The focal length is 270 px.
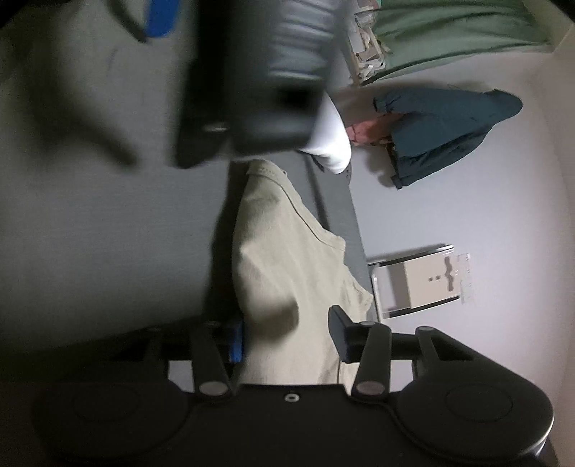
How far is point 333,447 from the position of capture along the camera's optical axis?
0.126 feet

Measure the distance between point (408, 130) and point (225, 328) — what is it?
133.0 cm

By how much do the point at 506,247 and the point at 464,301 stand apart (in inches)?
18.78

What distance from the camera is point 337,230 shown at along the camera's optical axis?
40.1cm

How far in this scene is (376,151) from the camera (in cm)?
157.1

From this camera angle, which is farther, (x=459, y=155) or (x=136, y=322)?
(x=459, y=155)

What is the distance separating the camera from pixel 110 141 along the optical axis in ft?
0.28

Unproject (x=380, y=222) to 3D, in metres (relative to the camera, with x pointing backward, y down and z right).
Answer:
(-1.630, -0.175, 0.553)

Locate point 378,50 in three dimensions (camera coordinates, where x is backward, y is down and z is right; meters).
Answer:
(-0.979, -0.961, 0.411)

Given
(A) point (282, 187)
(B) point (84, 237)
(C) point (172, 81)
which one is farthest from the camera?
(A) point (282, 187)

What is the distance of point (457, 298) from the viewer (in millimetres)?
1480

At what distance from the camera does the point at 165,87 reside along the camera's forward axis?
11.7cm

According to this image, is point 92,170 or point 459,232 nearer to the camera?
point 92,170

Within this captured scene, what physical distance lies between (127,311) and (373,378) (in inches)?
3.34

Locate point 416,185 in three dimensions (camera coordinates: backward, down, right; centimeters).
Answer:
(-152.0, -40.0, 77.2)

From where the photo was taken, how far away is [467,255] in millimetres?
1466

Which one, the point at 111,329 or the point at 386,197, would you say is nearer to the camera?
the point at 111,329

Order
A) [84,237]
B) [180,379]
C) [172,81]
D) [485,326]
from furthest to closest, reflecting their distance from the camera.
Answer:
[485,326] → [172,81] → [180,379] → [84,237]

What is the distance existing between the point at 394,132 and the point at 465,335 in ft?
4.59

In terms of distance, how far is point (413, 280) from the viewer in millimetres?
1520

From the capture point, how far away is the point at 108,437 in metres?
0.03

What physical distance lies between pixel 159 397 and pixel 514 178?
199.6 cm

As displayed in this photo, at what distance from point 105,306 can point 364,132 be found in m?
1.46
